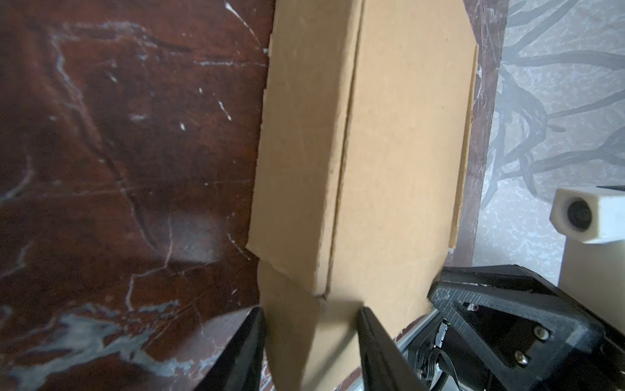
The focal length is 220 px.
the box at (363, 147) horizontal side vs hand = right
Vertical direction from the gripper's centerline to the box at (363, 147) in wrist view = up
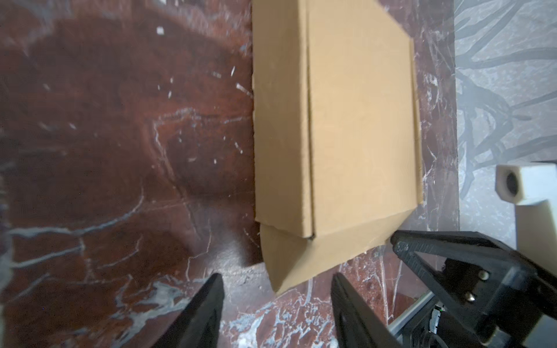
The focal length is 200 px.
the box at (337, 117) horizontal side vs hand = right
Vertical direction from the gripper's centerline to the box at (337, 117) in wrist view = up
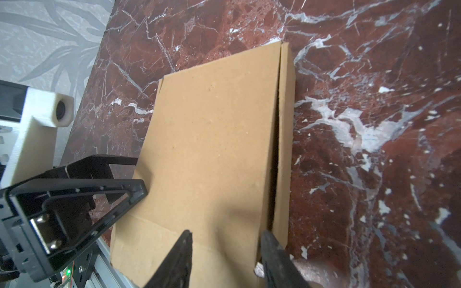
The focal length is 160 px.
Vertical direction from the gripper's centerline to the box at (213, 167) in wrist view = up
